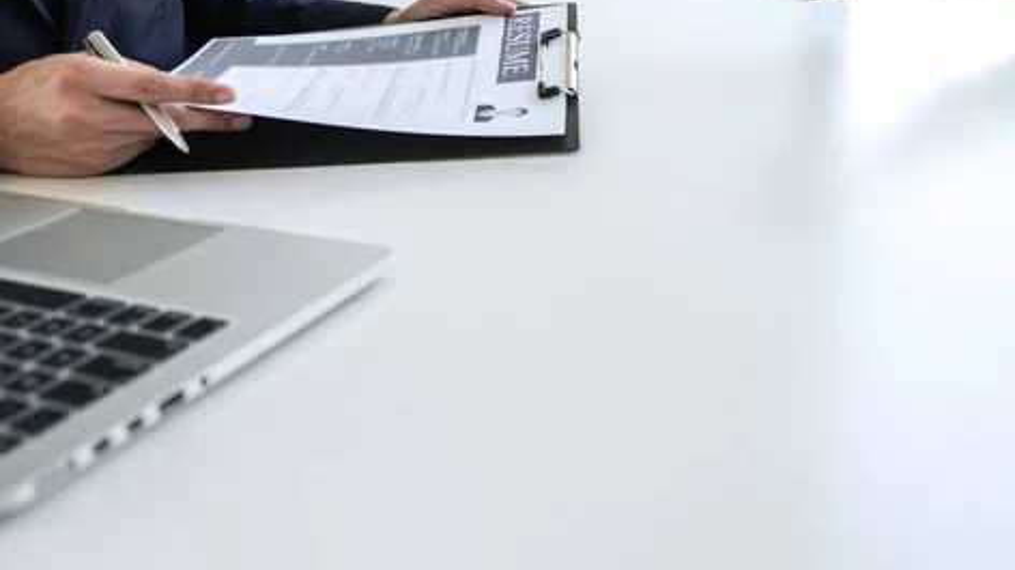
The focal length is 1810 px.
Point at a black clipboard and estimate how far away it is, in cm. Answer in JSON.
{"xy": [368, 143], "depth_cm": 119.8}
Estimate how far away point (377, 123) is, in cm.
117.4
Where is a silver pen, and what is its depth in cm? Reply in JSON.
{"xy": [151, 110], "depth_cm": 114.7}
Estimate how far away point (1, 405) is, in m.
0.844
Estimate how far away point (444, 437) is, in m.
0.874
